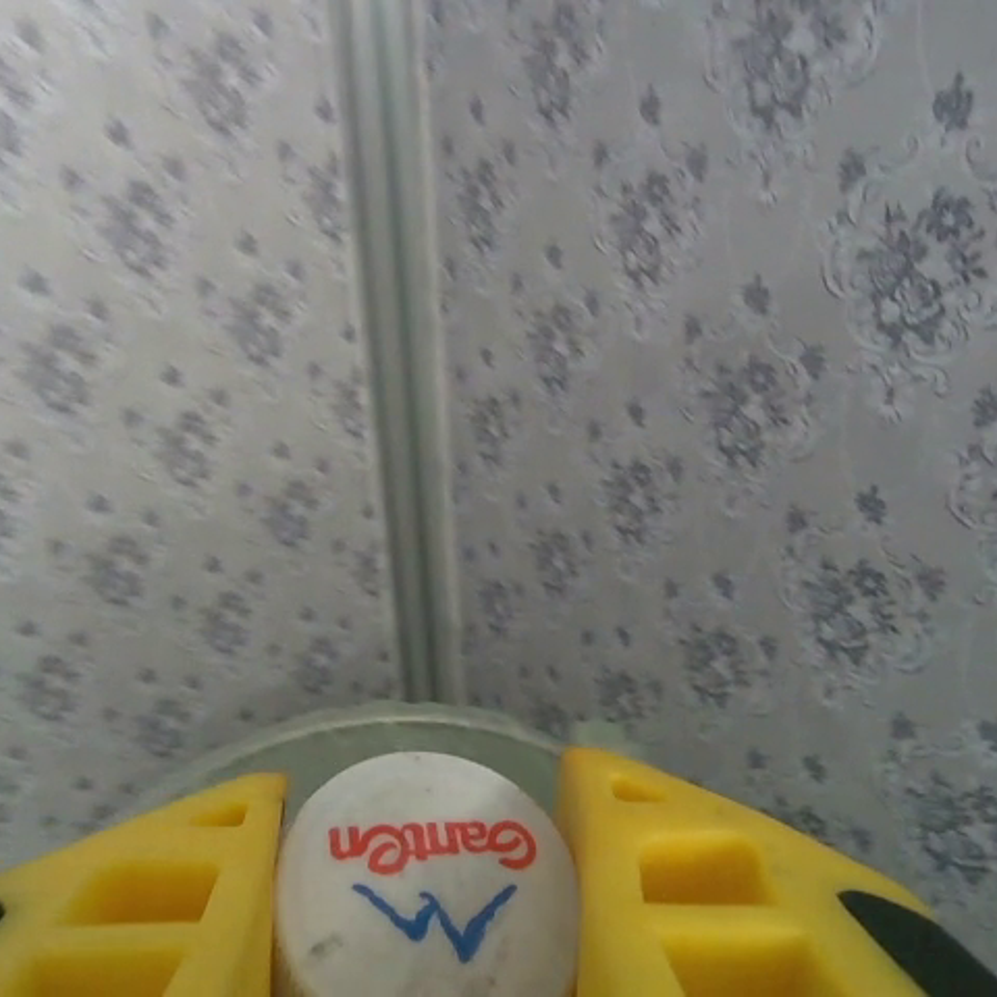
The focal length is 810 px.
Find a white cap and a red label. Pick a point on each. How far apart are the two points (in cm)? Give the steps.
White cap: at (428, 881), depth: about 7.2 cm
Red label: at (391, 846), depth: about 7.5 cm
Gap across the image: about 0.4 cm
Depth gap = 7.5 - 7.2 = 0.3 cm
Total distance = sqrt(gap across the image^2 + depth gap^2) = sqrt(0.4^2 + 0.3^2) = 0.5 cm
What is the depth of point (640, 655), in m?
0.43
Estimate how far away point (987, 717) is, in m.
0.27
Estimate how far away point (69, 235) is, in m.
0.41
